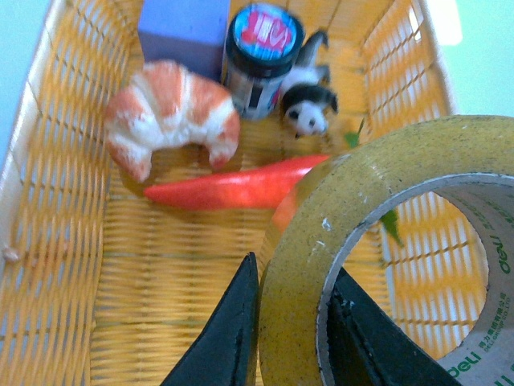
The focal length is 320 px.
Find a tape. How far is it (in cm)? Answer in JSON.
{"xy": [297, 242], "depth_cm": 7.9}
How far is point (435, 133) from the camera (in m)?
0.079
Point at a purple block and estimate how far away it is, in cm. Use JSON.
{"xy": [181, 27], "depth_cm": 23.0}
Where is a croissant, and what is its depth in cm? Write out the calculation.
Position in the image: (173, 112)
Edges: (104, 129), (234, 107)
Size in the image = √((234 - 104)² + (129 - 107)²) = 132 px
True size ≈ 9.5 cm
Depth = focal length · true size / size in the image = 320 · 9.5 / 132 = 23.0 cm
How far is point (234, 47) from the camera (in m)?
0.214
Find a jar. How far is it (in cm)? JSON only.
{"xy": [259, 48], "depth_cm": 21.4}
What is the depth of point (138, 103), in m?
0.220
